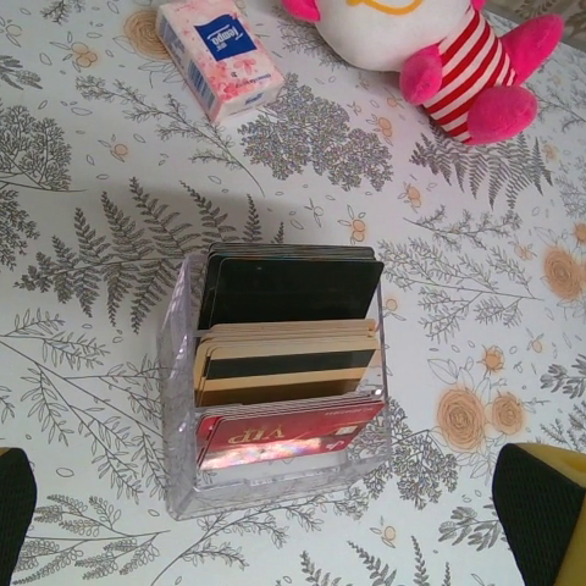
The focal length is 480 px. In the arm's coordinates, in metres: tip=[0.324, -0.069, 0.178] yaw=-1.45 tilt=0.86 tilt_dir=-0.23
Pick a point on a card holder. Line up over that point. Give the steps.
Card holder: at (198, 491)
Going straight down, the gripper lands at: (141, 464)
Gap right in the image: about 0.020 m
Gap up in the image: about -0.011 m
Image right, in the arm's axes = (cos(yaw), sin(yaw)) = (cos(-1.45), sin(-1.45)) = (0.121, -0.993)
Image up, in the arm's axes = (-sin(yaw), cos(yaw)) = (0.993, 0.121)
Move = gap right * image right + gap up * image up = 0.020 * (0.121, -0.993) + (-0.011) * (0.993, 0.121) = (-0.009, -0.021) m
Goal = tip + move = (0.324, -0.069) + (-0.009, -0.021) = (0.315, -0.090) m
Length of the move = sqrt((-0.009)^2 + (-0.021)^2) = 0.023 m
Lined up already (within 0.02 m)? 0.023 >= 0.02, so no
